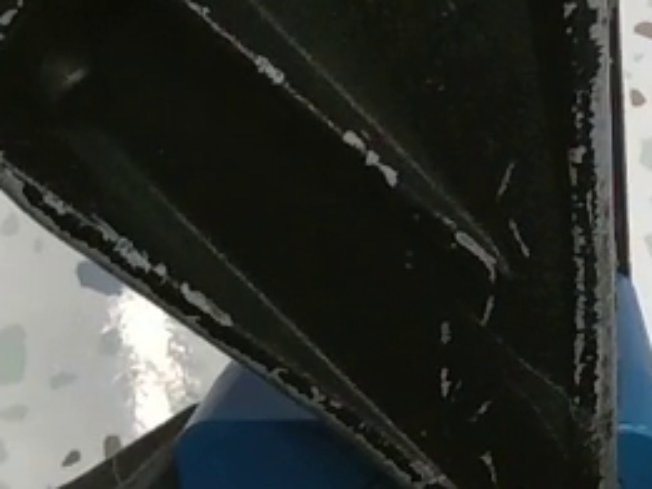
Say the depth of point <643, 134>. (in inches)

around 17.4 inches

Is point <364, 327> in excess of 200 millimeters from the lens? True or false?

false

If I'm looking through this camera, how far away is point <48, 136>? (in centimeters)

around 9.4 centimeters

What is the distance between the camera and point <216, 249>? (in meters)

around 0.098 meters

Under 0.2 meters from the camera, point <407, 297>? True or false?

true

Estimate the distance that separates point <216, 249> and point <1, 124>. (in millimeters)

around 22 millimeters

